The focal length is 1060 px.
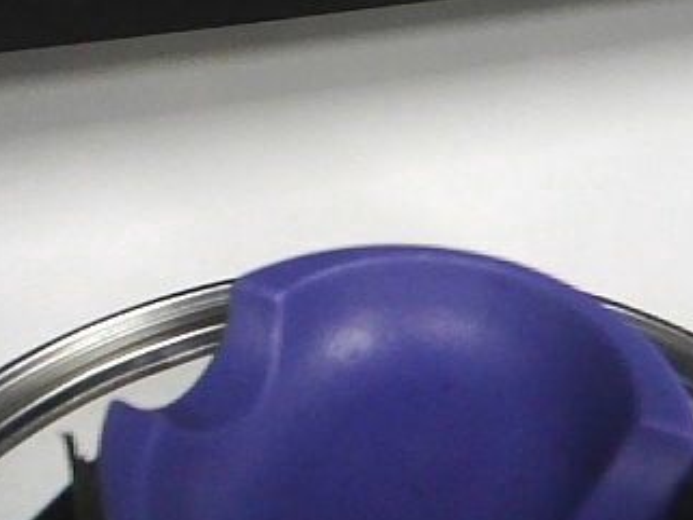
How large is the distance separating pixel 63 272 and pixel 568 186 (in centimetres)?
21.2

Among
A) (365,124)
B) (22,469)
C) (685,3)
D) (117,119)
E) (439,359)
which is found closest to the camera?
(22,469)

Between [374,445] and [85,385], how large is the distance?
75mm

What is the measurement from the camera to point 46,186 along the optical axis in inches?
14.74

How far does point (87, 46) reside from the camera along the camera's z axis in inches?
14.22

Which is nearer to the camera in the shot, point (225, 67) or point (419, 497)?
point (419, 497)

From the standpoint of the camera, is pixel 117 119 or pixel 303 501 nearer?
pixel 303 501

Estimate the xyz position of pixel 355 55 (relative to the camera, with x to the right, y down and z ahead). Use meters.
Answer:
(0.003, -0.077, 0.398)

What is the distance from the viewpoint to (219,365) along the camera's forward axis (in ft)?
0.392

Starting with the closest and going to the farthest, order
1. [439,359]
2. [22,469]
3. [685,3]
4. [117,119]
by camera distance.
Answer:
[22,469] < [439,359] < [117,119] < [685,3]

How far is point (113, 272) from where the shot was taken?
0.396 metres

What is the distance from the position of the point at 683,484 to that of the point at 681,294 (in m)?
0.418

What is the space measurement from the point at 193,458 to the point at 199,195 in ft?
0.962

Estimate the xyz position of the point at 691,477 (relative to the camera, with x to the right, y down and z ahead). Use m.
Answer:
(0.034, 0.021, 0.104)

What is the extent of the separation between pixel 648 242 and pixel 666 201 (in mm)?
20

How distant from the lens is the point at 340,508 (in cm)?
11.3

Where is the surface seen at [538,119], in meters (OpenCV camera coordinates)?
(0.080, -0.059, 0.438)

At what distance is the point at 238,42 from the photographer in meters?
0.379

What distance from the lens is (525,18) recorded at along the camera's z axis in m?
0.419

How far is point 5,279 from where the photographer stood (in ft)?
1.254

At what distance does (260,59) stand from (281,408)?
11.11 inches

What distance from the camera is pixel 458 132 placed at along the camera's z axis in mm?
427

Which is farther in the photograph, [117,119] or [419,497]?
[117,119]
